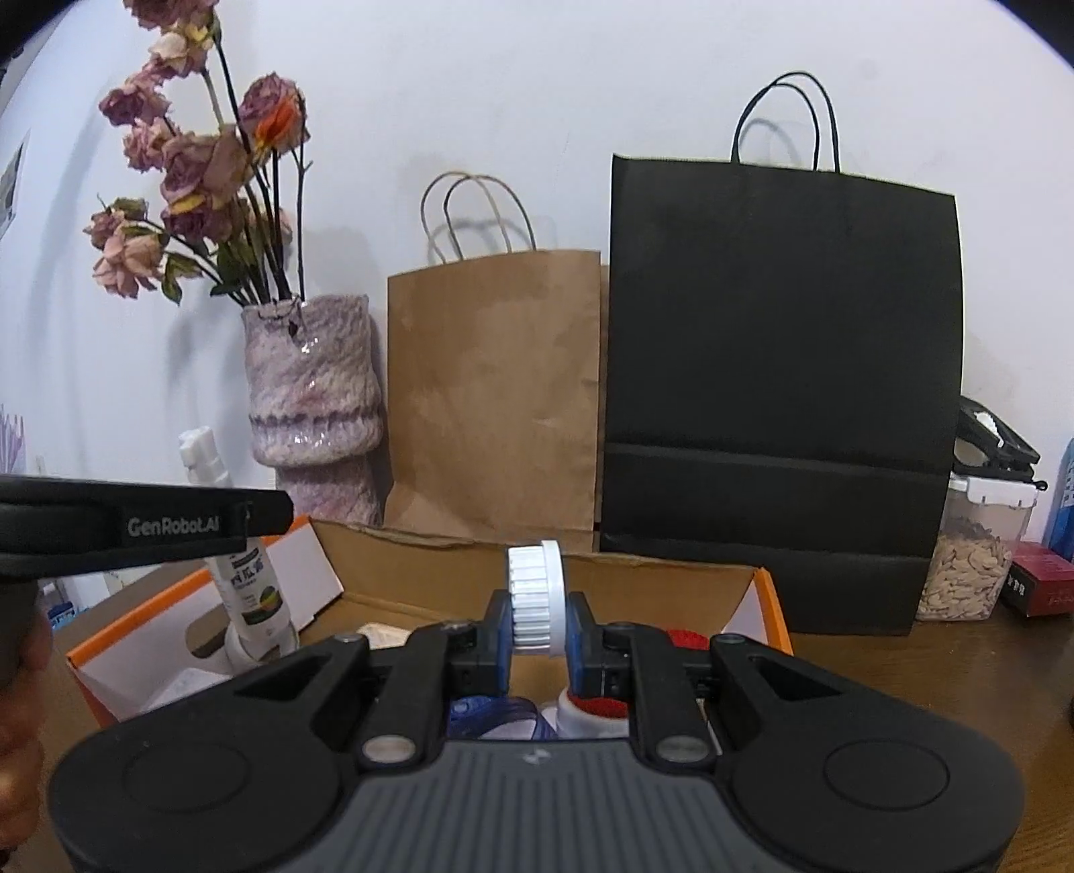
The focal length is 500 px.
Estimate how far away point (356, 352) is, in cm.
40.7
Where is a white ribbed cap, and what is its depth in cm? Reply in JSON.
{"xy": [535, 598], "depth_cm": 12.8}
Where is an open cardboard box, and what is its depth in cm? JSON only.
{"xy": [430, 571], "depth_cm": 33.4}
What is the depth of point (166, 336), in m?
0.575
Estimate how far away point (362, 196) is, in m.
0.432
